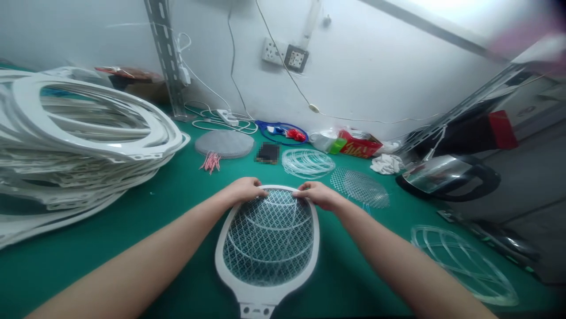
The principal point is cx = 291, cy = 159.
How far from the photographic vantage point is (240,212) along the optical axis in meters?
0.281

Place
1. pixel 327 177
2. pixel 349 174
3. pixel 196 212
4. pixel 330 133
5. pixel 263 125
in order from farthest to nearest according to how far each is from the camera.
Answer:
pixel 263 125
pixel 330 133
pixel 349 174
pixel 327 177
pixel 196 212

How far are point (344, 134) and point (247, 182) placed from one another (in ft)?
2.145

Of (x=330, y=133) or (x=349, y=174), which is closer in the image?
(x=349, y=174)

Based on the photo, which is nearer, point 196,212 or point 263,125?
point 196,212

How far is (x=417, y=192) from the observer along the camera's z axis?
568 mm

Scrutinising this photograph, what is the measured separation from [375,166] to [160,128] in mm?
820

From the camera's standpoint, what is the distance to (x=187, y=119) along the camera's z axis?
1.888 ft

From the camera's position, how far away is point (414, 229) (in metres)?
0.389

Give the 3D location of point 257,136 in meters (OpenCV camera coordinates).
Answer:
(-0.150, -0.132, 0.614)

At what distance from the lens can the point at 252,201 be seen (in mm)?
307

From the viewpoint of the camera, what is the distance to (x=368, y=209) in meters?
0.422

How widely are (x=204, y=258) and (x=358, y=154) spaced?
77.1cm

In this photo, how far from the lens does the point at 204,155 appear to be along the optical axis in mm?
406

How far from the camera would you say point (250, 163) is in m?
0.453

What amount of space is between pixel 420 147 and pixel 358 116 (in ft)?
1.877

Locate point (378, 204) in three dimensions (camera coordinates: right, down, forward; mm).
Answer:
(284, 198, 452)

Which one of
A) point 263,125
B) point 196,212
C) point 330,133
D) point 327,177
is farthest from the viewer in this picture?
point 263,125

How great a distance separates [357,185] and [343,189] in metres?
0.075

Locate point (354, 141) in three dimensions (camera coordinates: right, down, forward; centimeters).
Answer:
(30.9, -11.3, 67.9)

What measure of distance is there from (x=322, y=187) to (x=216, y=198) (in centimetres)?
20.0

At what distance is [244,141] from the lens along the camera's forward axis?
1.722ft
